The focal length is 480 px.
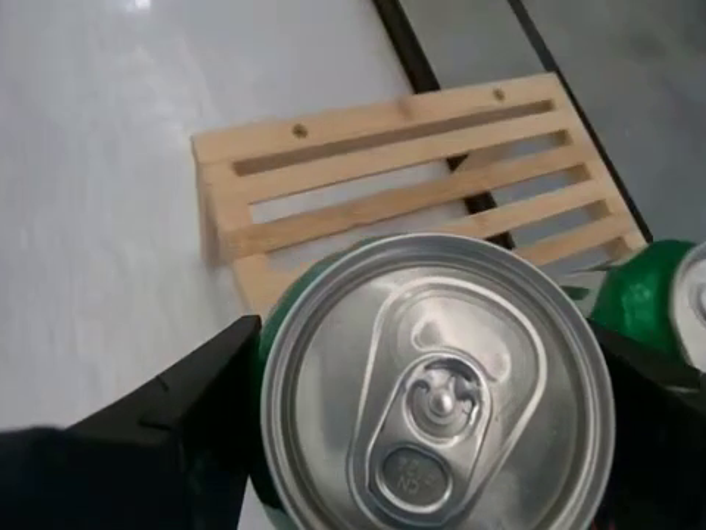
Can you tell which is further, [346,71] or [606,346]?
[346,71]

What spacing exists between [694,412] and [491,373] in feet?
0.097

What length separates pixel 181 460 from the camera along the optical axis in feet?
0.223

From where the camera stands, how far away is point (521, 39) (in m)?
1.761

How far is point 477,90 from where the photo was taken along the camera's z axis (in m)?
0.304

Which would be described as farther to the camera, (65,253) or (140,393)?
(65,253)

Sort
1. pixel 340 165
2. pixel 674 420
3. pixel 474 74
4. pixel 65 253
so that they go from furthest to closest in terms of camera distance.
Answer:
1. pixel 474 74
2. pixel 65 253
3. pixel 340 165
4. pixel 674 420

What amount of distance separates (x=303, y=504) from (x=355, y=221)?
7.39 inches

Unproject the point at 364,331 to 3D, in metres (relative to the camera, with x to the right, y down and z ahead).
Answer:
(0.002, 0.012, 0.084)

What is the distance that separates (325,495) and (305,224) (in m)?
0.179

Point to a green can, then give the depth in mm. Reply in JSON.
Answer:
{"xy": [437, 386], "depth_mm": 81}

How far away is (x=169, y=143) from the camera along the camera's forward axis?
42.0 centimetres

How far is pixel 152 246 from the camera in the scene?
38.6cm

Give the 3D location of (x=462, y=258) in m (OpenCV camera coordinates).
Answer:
(0.020, -0.001, 0.088)

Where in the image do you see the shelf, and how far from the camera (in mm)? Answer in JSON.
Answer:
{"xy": [387, 162], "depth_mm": 268}

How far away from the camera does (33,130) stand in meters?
0.393

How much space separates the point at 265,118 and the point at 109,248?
0.180 metres

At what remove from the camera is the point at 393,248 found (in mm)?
88

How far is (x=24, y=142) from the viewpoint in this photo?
388 millimetres
